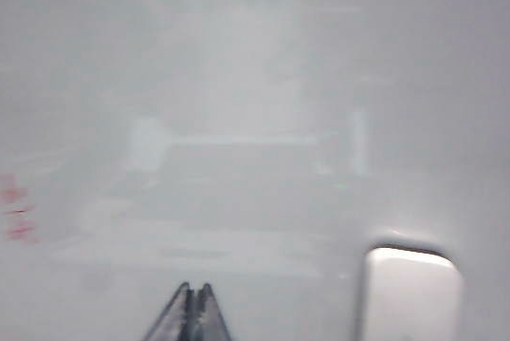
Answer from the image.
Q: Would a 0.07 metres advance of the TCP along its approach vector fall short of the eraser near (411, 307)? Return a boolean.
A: true
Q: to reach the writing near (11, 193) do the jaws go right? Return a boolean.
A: false
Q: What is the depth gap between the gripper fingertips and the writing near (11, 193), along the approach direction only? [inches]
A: 9.0
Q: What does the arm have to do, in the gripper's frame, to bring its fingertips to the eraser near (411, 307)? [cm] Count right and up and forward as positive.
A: +13.7, -19.9, +15.0
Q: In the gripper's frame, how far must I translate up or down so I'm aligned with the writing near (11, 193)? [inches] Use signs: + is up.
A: -6.3
